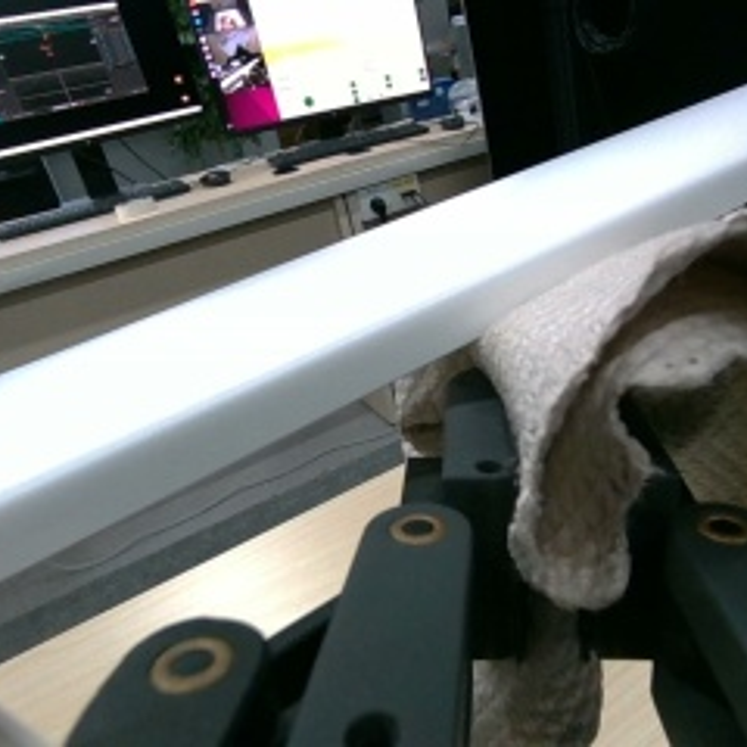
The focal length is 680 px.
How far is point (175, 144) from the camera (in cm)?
194.6
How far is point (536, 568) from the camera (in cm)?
7.0
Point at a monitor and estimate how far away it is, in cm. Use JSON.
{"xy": [303, 57], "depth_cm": 185.0}
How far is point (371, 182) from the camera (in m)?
1.675
